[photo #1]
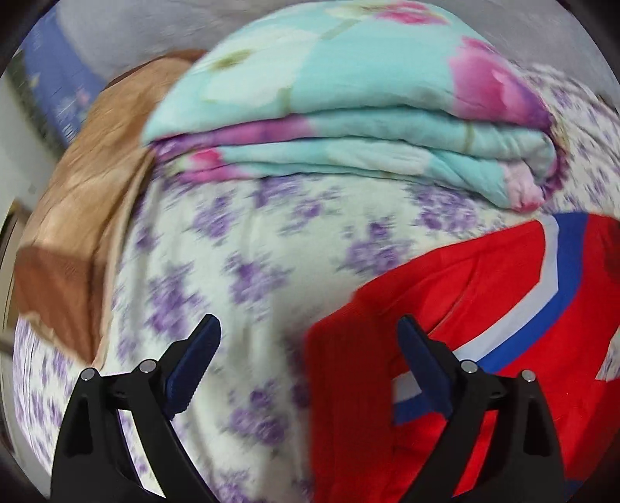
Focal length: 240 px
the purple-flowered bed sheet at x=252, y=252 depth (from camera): 181 mm
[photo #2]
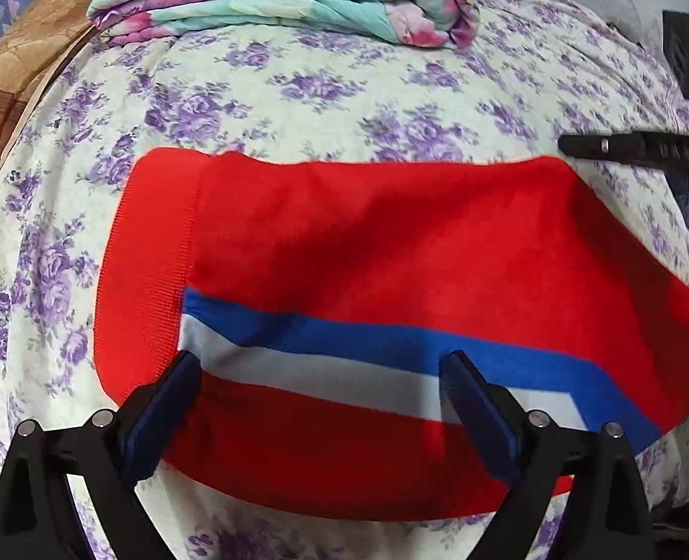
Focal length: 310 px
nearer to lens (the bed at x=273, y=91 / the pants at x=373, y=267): the pants
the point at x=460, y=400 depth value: 98 mm
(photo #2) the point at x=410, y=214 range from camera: 134 mm
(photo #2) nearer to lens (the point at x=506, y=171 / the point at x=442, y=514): the point at x=442, y=514
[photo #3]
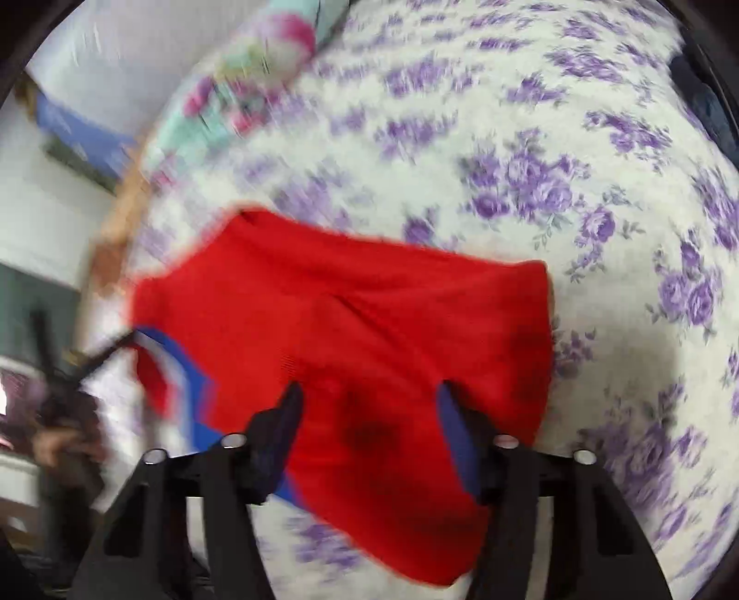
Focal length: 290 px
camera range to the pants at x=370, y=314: 143 mm
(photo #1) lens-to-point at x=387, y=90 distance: 128 mm
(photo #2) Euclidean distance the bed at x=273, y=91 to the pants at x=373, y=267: 154 mm
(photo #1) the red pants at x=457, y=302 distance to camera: 133 mm
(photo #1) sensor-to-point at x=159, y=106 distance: 181 mm
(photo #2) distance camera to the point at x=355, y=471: 100 mm
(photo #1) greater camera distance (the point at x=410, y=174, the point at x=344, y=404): the point at x=410, y=174
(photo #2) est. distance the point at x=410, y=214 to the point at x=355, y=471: 108 mm
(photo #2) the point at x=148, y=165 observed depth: 103 mm
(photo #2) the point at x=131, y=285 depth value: 94 mm
